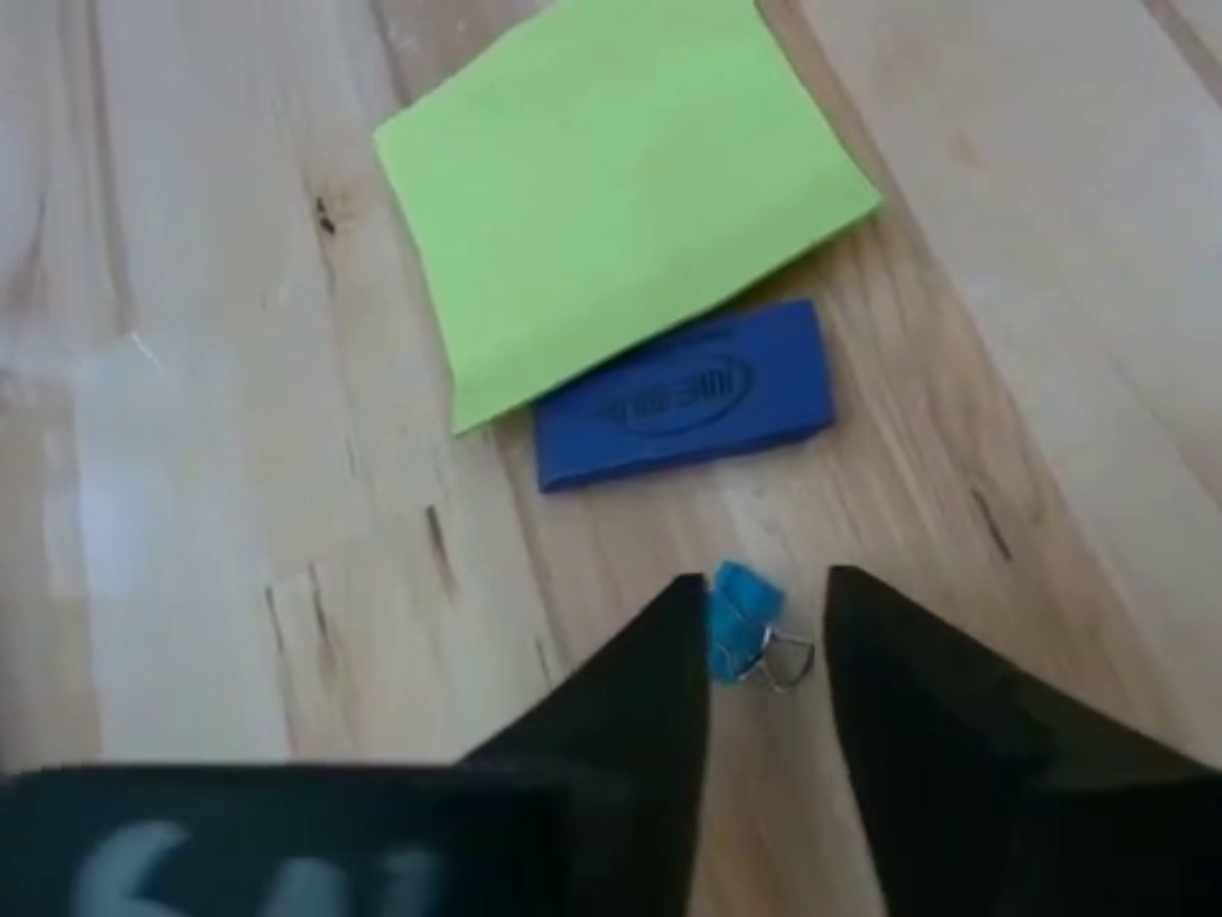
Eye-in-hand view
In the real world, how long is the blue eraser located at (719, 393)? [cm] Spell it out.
five centimetres

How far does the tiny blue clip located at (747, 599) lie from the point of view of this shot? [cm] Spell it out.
twelve centimetres

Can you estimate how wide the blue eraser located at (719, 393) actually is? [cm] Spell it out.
two centimetres

